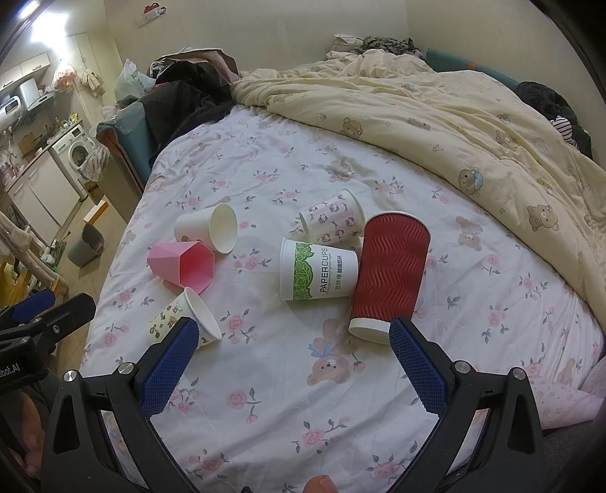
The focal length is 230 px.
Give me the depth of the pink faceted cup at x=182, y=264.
26.2 cm

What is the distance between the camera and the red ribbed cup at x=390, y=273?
21.9 cm

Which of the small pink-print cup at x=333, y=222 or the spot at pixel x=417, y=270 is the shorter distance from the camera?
the spot at pixel x=417, y=270

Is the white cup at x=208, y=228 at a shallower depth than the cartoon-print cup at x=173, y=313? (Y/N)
N

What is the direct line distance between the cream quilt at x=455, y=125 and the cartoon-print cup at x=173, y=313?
64.9 cm

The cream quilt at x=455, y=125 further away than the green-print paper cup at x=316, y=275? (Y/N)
Y

